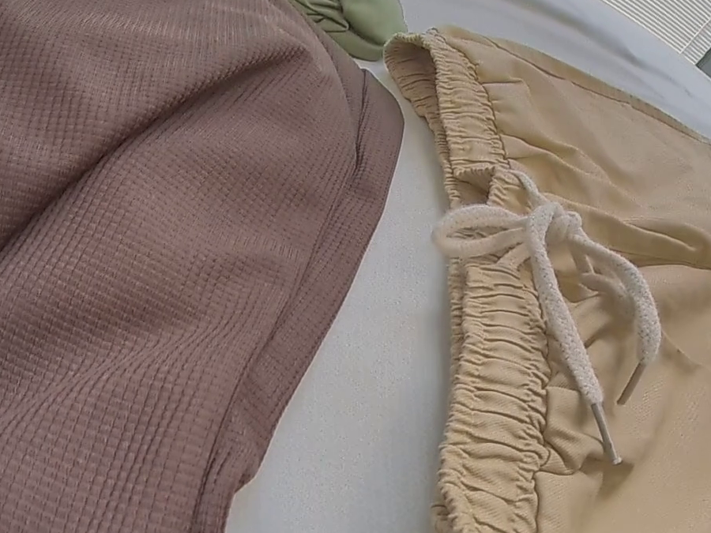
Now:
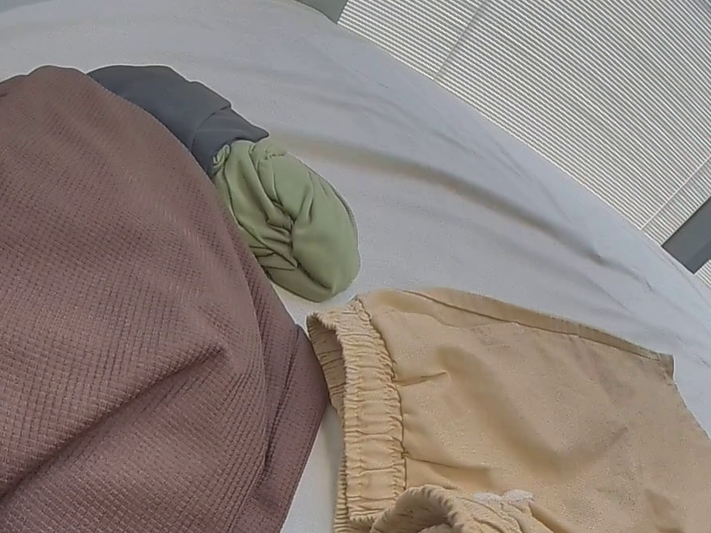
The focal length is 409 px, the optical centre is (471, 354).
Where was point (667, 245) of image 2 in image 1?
[697, 66]
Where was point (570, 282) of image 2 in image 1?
[610, 70]
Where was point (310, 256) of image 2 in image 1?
[361, 15]
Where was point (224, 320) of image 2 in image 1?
[300, 37]
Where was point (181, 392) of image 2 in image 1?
[271, 84]
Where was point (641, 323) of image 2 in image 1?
[684, 116]
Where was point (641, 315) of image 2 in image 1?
[683, 110]
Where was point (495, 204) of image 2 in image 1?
[522, 1]
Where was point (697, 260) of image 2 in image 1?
out of view
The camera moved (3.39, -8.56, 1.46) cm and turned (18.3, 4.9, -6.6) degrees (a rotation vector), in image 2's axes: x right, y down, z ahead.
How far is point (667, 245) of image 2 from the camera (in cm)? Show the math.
Same point in image 1: (697, 66)
Lens distortion: too large to triangulate
Depth by eye ≈ 140.8 cm
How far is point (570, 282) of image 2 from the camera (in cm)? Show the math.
Same point in image 1: (610, 70)
Lens distortion: too large to triangulate
Depth by eye ≈ 51.9 cm
